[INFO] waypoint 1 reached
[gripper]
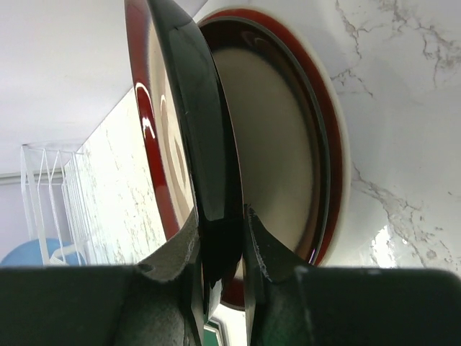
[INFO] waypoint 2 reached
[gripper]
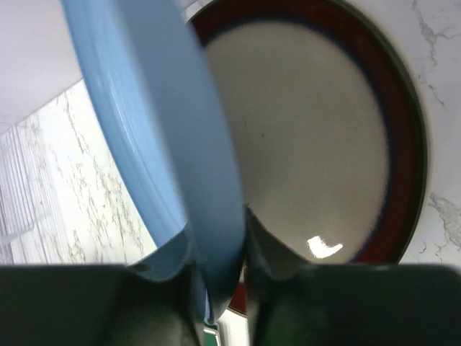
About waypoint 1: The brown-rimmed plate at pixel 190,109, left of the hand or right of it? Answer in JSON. {"estimate": "left"}
